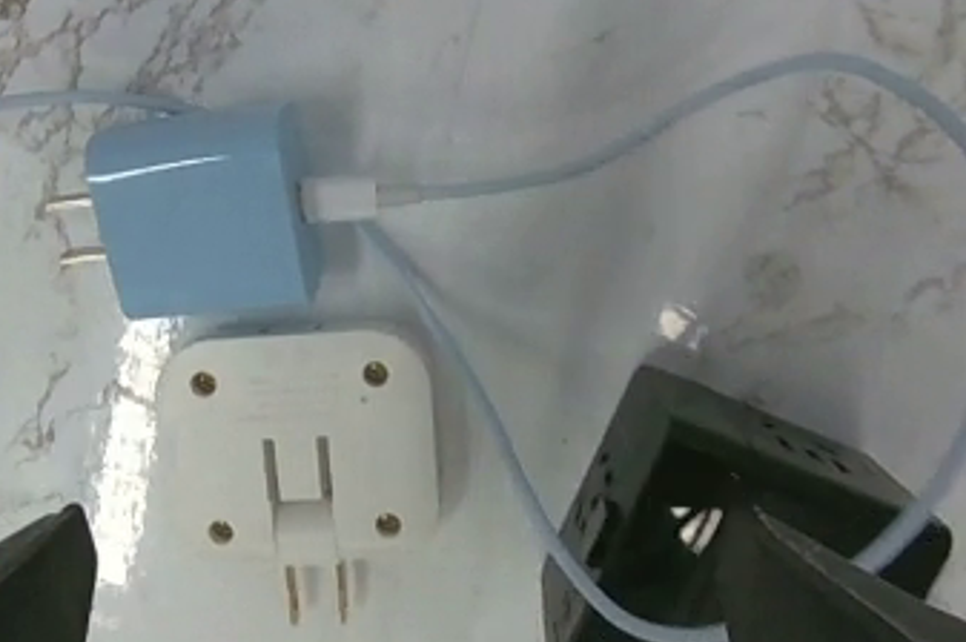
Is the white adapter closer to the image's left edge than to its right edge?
yes
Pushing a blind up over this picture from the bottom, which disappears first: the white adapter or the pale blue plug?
the white adapter
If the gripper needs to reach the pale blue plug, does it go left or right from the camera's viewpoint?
left
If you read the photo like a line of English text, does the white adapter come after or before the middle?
before
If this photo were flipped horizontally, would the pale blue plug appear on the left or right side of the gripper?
right
